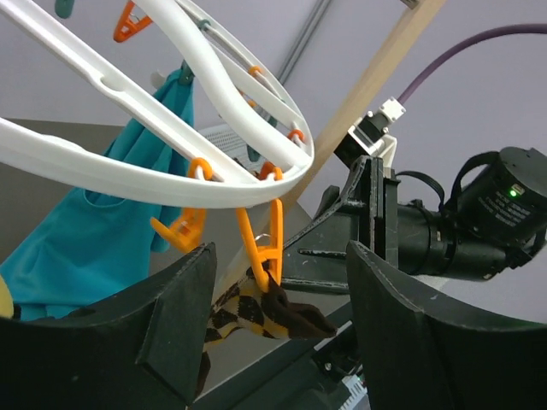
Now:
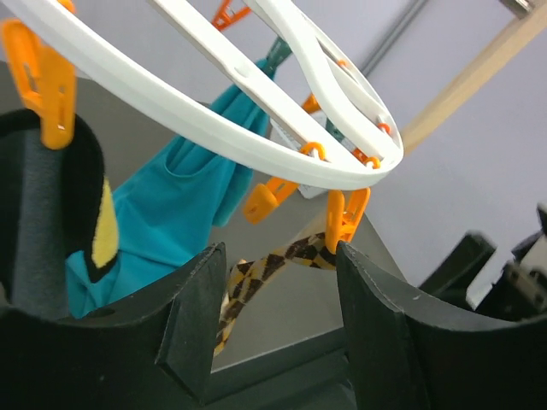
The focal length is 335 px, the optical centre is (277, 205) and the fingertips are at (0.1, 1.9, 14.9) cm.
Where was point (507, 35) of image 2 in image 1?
[403, 24]
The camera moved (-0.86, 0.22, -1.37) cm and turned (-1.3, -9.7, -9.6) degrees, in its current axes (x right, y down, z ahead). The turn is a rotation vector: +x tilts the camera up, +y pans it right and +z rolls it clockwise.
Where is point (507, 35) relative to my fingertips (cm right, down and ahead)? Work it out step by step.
In image 1: (403, 24)
Lens distortion: small
Without the rotation = (403, 24) rotated by (1.3, 9.7, 9.6) degrees = (508, 28)
Parallax in y = 28 − 35 = -7 px, too small to triangulate
Estimated depth ≈ 23.4 cm
Right of the camera ≈ 16.3 cm
Down from the camera ≈ -12.1 cm
Offset = (right, down, depth) − fingertips = (16.3, -12.1, 23.4) − (0.1, 1.9, 14.9) = (16.2, -14.0, 8.5) cm
Would closing now pinch that exact spot? no
